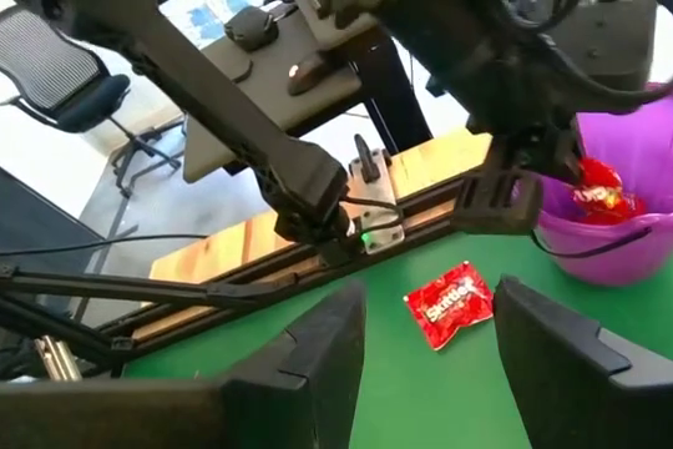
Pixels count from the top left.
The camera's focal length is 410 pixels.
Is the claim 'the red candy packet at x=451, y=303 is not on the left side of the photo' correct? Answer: yes
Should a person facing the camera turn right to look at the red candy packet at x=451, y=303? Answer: no
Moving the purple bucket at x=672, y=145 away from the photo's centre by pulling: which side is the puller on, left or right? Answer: right
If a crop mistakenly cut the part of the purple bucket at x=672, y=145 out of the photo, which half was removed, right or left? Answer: right
